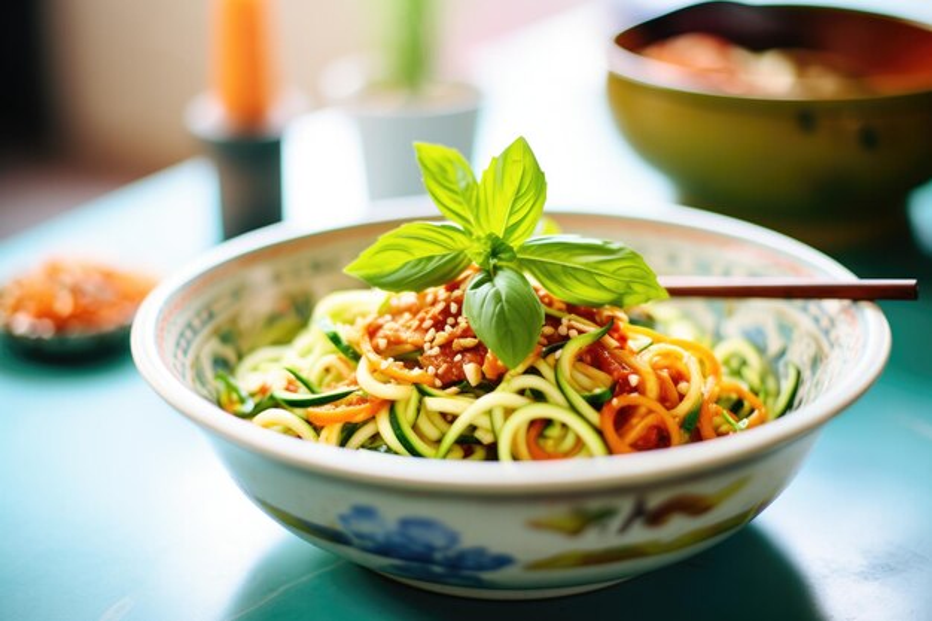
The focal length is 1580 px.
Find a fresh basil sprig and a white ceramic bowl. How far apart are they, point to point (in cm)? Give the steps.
Fresh basil sprig: at (502, 250), depth ≈ 43.3 cm
White ceramic bowl: at (508, 499), depth ≈ 34.9 cm
Gap in the image plane ≈ 5.8 cm
Depth gap = 43.3 - 34.9 = 8.4 cm
Straight-line distance = sqrt(gap in the image plane^2 + depth gap^2) = sqrt(5.8^2 + 8.4^2) = 10.2 cm
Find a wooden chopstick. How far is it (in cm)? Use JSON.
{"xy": [788, 288], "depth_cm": 45.1}
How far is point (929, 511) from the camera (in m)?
0.438
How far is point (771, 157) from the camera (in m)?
0.563
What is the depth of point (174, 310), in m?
0.441
